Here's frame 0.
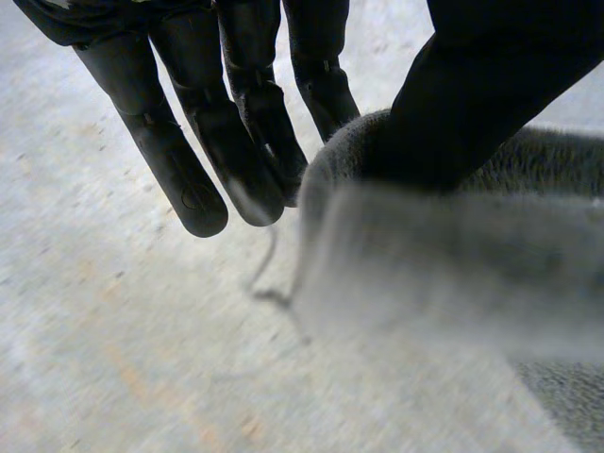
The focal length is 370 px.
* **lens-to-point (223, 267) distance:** 65.8 cm
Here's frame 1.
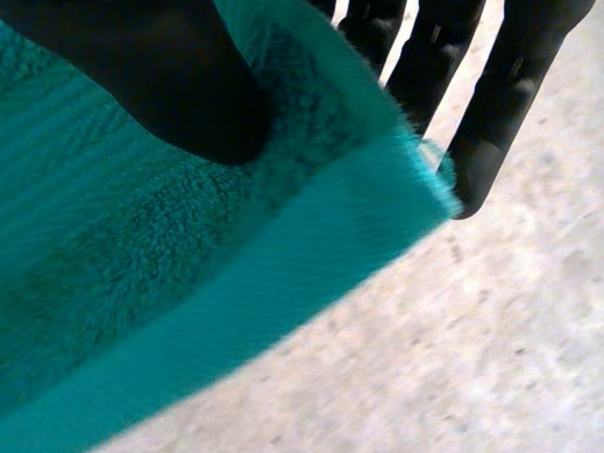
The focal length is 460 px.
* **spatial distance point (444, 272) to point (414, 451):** 23.2 cm
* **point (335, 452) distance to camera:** 54.9 cm
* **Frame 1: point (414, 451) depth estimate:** 58.3 cm
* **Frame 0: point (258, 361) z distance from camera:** 60.7 cm
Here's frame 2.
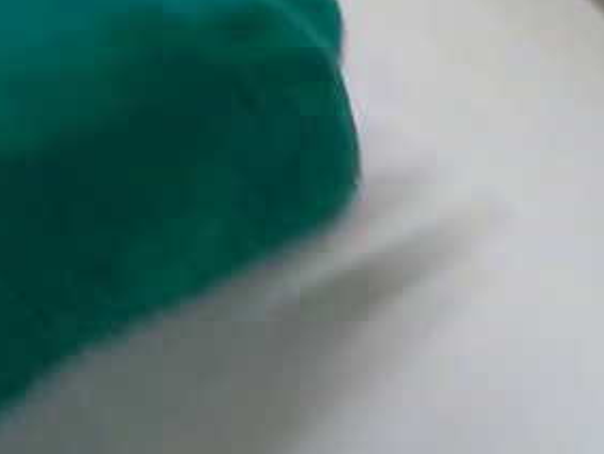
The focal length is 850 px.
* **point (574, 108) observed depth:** 44.5 cm
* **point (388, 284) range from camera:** 26.4 cm
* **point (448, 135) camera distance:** 34.7 cm
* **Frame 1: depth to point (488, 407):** 63.0 cm
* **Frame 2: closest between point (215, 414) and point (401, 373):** point (215, 414)
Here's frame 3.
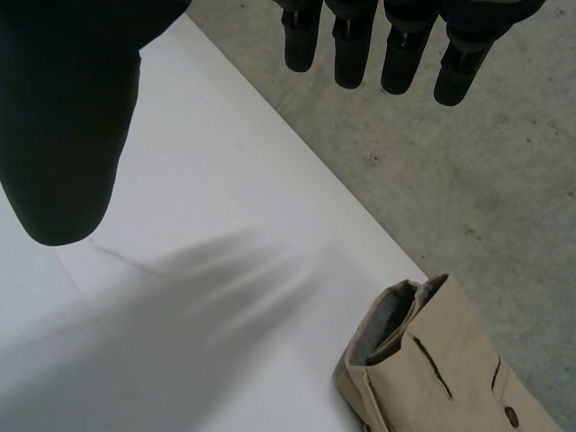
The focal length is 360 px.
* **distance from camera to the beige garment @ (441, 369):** 25.4 cm
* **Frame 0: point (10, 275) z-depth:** 62.1 cm
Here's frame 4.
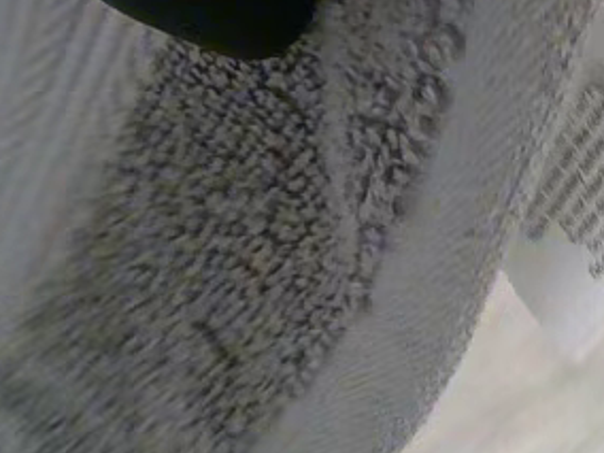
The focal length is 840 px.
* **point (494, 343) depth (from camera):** 51.0 cm
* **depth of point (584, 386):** 50.7 cm
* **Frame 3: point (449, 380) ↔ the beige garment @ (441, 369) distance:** 1.1 cm
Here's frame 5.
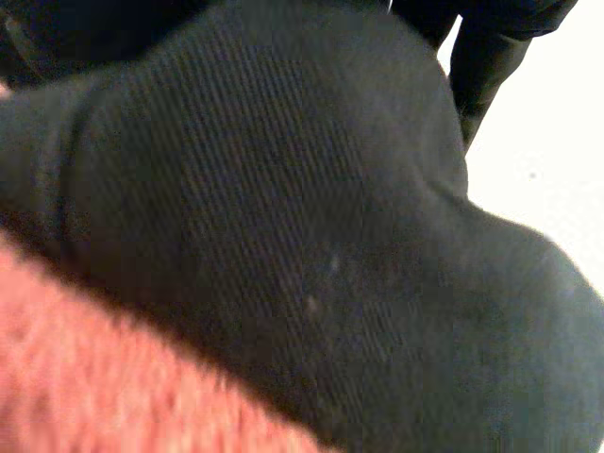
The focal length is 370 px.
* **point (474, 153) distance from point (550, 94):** 13.0 cm
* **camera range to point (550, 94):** 48.6 cm
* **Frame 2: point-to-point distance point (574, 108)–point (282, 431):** 30.2 cm
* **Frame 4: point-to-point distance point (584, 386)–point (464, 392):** 7.3 cm
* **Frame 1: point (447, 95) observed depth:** 68.6 cm
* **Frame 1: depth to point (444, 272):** 63.8 cm
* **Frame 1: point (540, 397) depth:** 66.4 cm
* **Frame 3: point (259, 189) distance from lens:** 41.8 cm
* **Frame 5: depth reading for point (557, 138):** 47.3 cm
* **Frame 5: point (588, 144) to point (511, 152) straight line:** 9.4 cm
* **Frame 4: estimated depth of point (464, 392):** 50.9 cm
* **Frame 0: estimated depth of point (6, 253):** 63.3 cm
